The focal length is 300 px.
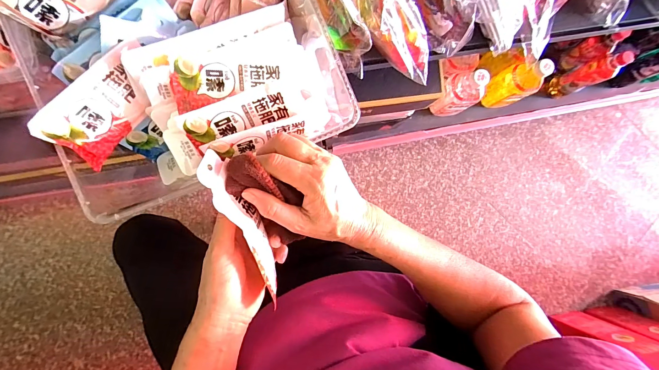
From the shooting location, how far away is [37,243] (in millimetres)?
903

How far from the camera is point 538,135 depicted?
1062 millimetres

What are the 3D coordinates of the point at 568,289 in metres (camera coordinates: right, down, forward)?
(0.820, 0.359, 1.038)

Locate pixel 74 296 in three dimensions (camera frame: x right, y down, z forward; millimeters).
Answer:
(-767, 336, 908)

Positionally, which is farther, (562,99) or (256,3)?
(562,99)

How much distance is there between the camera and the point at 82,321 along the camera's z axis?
913mm

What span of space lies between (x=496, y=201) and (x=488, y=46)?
0.69m

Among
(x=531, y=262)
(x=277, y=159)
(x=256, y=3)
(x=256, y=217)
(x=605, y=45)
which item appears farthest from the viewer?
(x=531, y=262)

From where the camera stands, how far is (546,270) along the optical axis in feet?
3.38

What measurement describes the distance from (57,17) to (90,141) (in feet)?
0.44

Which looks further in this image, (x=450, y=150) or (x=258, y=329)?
(x=450, y=150)

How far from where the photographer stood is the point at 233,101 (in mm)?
328

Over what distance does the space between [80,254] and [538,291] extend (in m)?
1.49

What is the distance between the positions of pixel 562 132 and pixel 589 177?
178 mm

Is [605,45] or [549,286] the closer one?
[605,45]

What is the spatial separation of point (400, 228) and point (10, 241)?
1.18 metres

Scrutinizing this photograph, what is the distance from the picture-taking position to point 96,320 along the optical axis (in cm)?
91.8

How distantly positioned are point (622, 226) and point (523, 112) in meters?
0.52

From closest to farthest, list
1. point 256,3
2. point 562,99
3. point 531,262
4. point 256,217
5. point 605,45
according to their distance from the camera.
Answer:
point 256,217 < point 256,3 < point 605,45 < point 562,99 < point 531,262

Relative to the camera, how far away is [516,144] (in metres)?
1.06

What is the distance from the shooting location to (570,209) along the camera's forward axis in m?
1.03

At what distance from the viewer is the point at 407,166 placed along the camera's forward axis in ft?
3.38

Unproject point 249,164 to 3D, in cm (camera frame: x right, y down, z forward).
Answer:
(-6.8, -1.8, 25.4)
